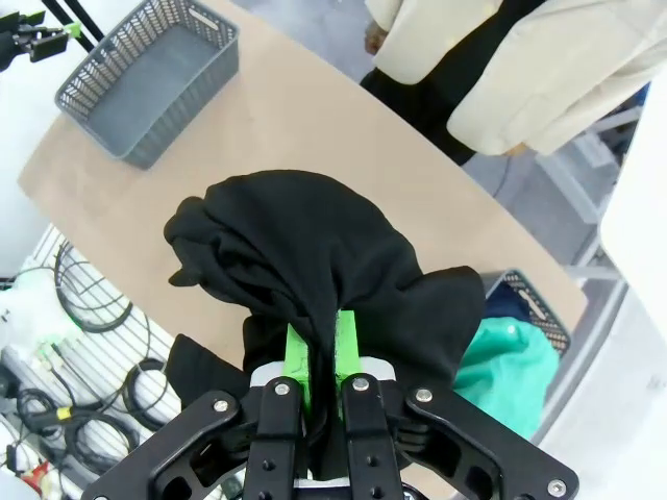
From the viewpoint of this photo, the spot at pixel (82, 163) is 62.8 cm away.
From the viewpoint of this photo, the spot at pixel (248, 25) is 66.9 cm away.
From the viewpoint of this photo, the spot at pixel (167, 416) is 77.1 cm away.
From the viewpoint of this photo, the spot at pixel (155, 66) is 64.5 cm away.
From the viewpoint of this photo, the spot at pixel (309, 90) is 68.0 cm away.
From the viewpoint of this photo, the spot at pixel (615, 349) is 154.5 cm away.
